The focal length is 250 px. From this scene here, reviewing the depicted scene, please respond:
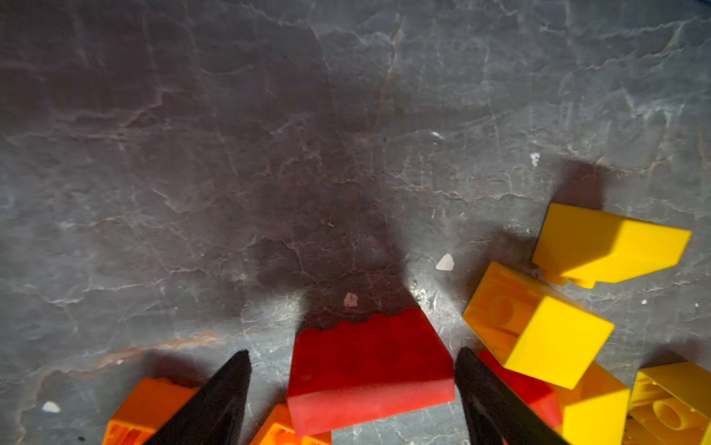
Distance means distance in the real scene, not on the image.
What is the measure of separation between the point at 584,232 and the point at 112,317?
0.662 feet

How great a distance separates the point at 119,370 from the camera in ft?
0.372

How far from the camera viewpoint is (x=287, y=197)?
10.4 centimetres

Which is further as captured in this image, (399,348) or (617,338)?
(617,338)

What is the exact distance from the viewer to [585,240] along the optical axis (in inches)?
4.02

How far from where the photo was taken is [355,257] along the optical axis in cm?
11.4

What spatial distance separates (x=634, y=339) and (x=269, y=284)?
0.213 metres

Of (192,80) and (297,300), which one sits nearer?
(192,80)

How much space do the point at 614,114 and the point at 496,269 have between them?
0.083 meters

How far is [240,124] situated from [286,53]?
0.030 m

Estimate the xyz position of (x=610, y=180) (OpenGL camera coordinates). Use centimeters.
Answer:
(12.5, 1.8, -12.1)

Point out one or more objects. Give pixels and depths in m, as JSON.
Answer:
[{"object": "flat red brick", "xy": [369, 369], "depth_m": 0.095}, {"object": "yellow block", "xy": [538, 331], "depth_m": 0.097}]

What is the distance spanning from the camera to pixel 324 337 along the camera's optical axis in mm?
113

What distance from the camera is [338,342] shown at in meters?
0.109

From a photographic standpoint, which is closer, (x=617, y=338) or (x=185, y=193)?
(x=185, y=193)

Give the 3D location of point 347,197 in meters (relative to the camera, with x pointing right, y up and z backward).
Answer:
(-0.002, 0.009, -0.107)

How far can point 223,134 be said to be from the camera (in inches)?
3.76

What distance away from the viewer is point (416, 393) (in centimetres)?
9.2
